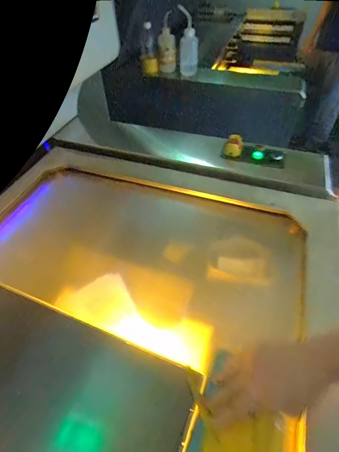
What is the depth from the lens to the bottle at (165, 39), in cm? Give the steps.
Opposite edges: (165, 14), (168, 75)
Actual size parallel to the image plane ≈ 25.9 cm
Apparent size = sqrt((168 - 165)^2 + (75 - 14)^2) = 61 px
Focal length ≈ 260 px
Depth = focal length * actual size / apparent size = 260 * 25.9 / 61 = 110.4 cm
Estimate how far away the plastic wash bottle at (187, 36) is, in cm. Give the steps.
Opposite edges: (184, 7), (186, 78)
Actual size parallel to the image plane ≈ 29.9 cm
Apparent size = sqrt((186 - 184)^2 + (78 - 7)^2) = 71 px
Depth = focal length * actual size / apparent size = 260 * 29.9 / 71 = 109.5 cm
